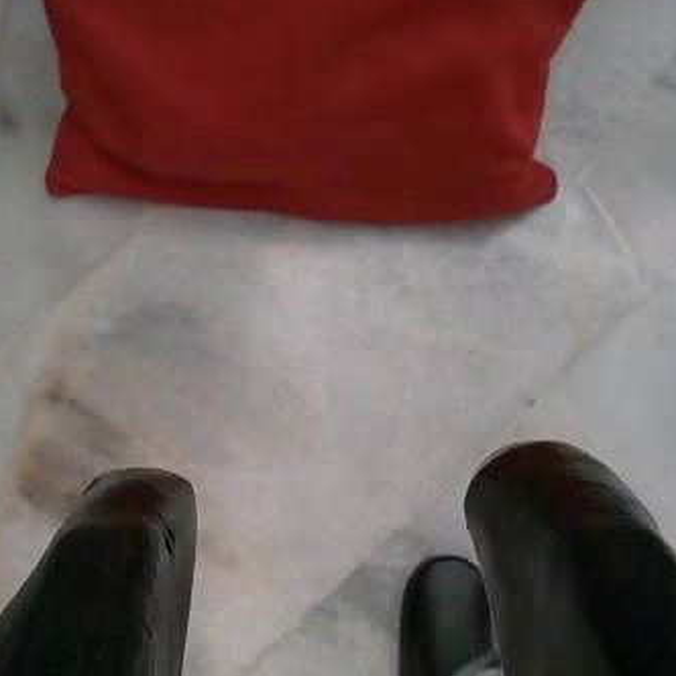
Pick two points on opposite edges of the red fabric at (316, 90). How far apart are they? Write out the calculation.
Physical size ≈ 32.4 cm
Edge pixels: (66, 90), (544, 90)
Apparent size = 544 − 66 = 478 px
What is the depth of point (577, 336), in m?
0.64
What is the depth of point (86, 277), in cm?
66.5
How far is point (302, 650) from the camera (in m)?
0.64
